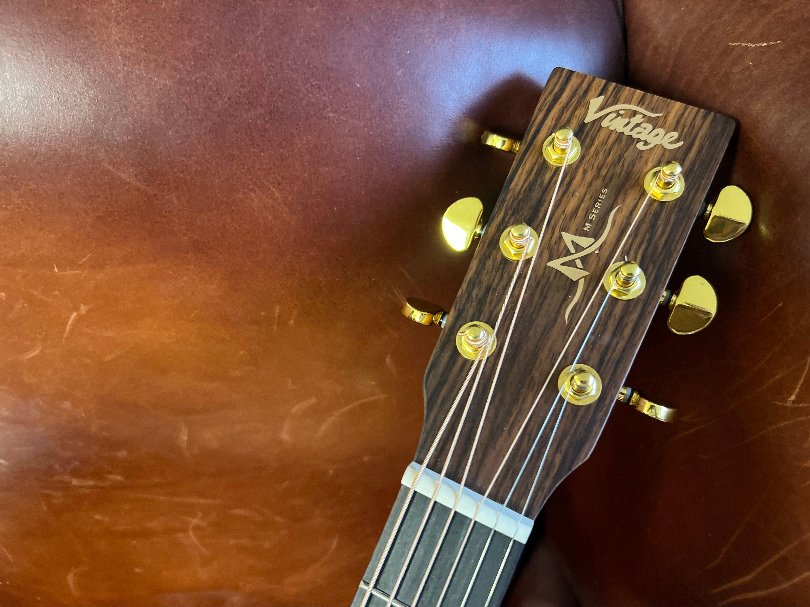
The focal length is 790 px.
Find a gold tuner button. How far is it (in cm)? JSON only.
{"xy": [690, 306], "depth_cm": 26.8}
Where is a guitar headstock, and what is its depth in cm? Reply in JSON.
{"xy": [568, 285], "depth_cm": 27.4}
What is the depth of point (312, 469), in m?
0.35
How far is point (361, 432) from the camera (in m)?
0.35
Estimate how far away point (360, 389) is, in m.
0.34
